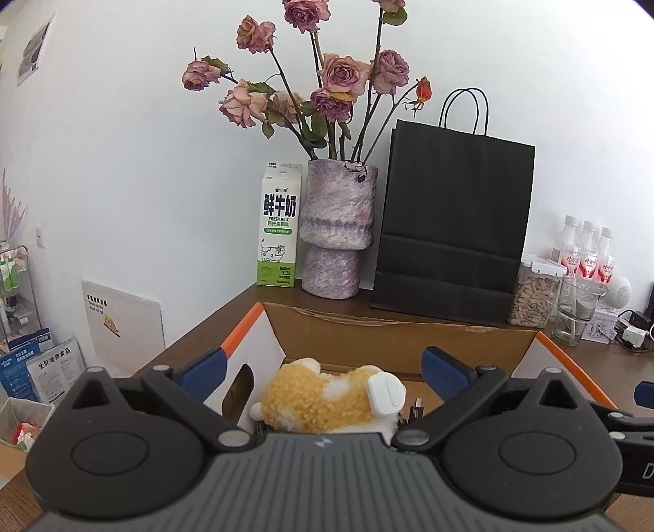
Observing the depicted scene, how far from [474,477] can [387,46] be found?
27.07 inches

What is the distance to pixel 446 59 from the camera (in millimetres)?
478

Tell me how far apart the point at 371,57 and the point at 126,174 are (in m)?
0.712

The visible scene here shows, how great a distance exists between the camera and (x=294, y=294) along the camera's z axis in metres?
0.555

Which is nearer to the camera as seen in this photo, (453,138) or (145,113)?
(453,138)

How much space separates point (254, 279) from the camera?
699 mm

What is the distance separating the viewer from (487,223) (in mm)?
456

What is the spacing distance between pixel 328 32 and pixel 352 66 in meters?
0.285

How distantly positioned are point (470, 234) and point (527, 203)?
120 millimetres

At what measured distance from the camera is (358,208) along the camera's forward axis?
1.640 feet

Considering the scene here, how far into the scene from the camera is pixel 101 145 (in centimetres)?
70.7

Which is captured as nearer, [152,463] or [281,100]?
[152,463]

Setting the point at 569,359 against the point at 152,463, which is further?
the point at 569,359

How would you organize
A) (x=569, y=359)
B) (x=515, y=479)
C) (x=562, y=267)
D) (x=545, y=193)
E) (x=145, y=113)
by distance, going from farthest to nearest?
(x=145, y=113), (x=545, y=193), (x=562, y=267), (x=569, y=359), (x=515, y=479)

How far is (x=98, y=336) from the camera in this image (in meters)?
0.909

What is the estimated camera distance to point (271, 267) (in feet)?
1.874

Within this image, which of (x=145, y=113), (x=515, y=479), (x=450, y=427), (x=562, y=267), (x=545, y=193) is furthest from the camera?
(x=145, y=113)

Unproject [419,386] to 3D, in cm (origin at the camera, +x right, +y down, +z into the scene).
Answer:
(10.4, 12.4, 31.1)

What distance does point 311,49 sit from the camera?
20.84 inches

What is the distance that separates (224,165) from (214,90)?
19.5 cm

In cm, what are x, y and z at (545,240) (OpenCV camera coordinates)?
(47.5, -7.2, 52.9)

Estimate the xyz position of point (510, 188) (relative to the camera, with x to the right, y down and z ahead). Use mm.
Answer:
(311, -143, 429)

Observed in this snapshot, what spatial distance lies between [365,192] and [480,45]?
0.439 m
